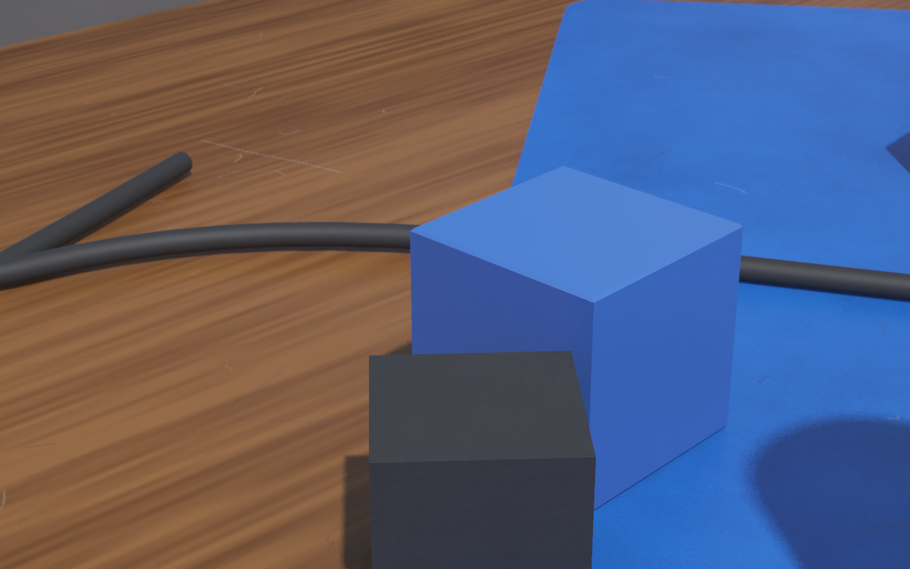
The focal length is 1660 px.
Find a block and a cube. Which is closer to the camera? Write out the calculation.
Block: pixel (593, 302), depth ≈ 31.1 cm
Cube: pixel (479, 462), depth ≈ 27.9 cm
Compare the depths: 27.9 < 31.1
Answer: cube
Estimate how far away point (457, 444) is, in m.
0.284
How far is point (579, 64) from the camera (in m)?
0.590
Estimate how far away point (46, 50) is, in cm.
61.0
